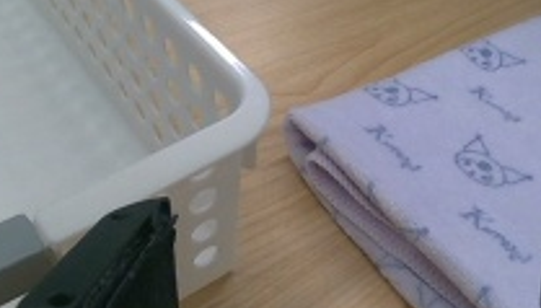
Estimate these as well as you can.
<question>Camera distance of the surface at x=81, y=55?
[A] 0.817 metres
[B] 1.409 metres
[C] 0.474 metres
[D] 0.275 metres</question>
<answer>D</answer>
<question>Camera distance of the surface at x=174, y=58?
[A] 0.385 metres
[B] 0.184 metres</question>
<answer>B</answer>
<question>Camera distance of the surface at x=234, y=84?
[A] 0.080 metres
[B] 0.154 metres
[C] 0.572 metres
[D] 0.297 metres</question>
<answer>B</answer>
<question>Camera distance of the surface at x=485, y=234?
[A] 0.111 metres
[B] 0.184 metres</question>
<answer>B</answer>
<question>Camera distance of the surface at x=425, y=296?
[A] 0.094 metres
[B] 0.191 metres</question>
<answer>B</answer>
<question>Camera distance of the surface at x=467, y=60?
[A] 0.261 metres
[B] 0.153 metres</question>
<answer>A</answer>
